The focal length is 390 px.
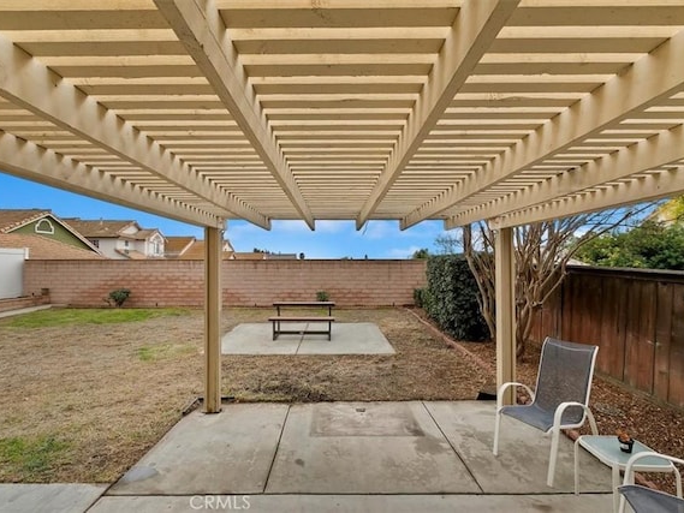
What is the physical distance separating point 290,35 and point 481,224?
5873 mm

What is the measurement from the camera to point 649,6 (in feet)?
3.82

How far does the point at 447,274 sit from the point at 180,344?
5.66 meters

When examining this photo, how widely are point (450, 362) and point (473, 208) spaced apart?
283 cm

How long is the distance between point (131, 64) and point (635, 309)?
549 cm

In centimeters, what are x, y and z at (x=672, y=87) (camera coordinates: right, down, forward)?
(108, -55, 131)

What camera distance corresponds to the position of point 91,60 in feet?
4.83

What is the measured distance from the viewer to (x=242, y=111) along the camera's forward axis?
62.4 inches

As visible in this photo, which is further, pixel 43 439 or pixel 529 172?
pixel 43 439

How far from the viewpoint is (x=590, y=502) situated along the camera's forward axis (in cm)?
273

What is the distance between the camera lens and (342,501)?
271 cm

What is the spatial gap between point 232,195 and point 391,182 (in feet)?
6.55

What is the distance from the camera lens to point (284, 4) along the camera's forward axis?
1.22 meters

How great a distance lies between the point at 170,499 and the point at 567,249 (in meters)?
5.97

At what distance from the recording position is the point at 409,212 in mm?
5625

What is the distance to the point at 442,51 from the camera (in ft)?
4.68

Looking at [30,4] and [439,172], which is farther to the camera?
[439,172]

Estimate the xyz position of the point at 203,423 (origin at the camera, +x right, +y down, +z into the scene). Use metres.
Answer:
(-1.42, 1.71, 3.97)

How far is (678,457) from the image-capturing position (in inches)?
129

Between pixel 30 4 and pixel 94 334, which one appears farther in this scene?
pixel 94 334

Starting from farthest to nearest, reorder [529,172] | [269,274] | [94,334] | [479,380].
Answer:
[269,274], [94,334], [479,380], [529,172]

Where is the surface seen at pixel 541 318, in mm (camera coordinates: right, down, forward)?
(3479, 1092, 6948)

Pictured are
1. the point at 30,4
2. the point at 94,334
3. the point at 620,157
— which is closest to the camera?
the point at 30,4
